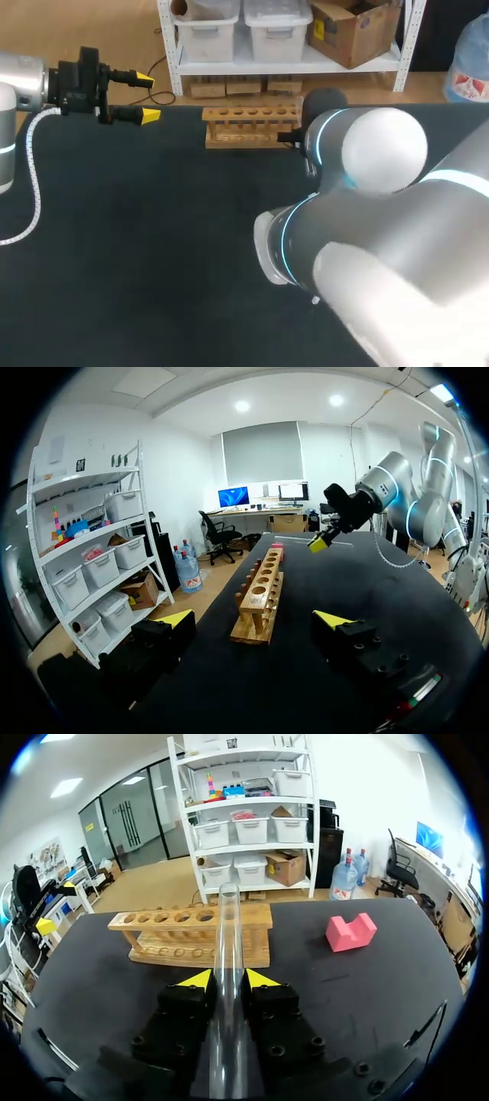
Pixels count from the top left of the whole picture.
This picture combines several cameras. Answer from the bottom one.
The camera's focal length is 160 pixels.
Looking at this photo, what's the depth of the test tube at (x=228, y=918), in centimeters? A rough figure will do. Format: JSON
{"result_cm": 13}
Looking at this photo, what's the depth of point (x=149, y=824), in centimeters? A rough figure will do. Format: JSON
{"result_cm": 272}
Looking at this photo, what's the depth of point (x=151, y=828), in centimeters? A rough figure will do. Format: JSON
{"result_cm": 278}
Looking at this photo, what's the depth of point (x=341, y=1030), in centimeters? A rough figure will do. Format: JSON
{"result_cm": 12}
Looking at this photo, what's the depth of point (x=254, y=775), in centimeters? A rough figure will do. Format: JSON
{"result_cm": 124}
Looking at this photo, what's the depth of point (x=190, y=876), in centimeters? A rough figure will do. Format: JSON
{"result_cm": 234}
